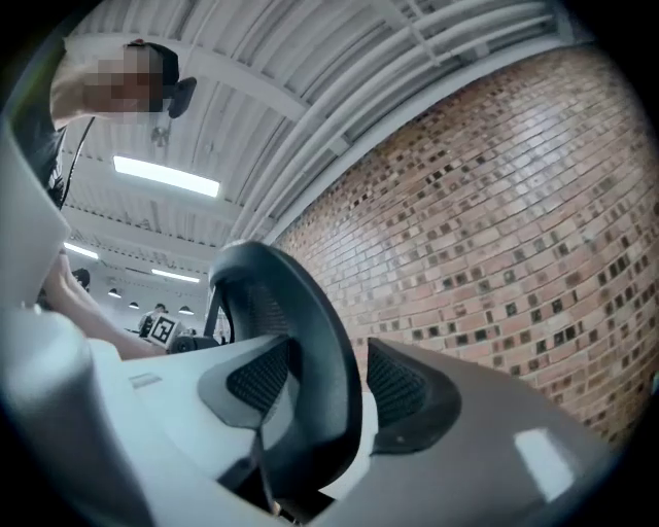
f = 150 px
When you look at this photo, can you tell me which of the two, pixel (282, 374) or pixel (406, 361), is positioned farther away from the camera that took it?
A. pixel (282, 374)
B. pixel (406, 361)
A
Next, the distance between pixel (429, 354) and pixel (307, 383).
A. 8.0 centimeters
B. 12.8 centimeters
A
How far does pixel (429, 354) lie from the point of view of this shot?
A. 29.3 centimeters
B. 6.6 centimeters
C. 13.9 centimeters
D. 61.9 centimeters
B
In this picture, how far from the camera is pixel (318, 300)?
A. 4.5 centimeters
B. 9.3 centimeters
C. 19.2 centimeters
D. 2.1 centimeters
B
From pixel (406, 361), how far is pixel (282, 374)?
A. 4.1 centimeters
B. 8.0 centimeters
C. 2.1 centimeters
B
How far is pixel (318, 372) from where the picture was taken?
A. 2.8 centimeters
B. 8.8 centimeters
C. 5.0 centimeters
B
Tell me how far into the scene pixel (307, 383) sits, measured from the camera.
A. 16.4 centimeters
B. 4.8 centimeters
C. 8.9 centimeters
C
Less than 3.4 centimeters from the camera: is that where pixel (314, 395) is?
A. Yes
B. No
B
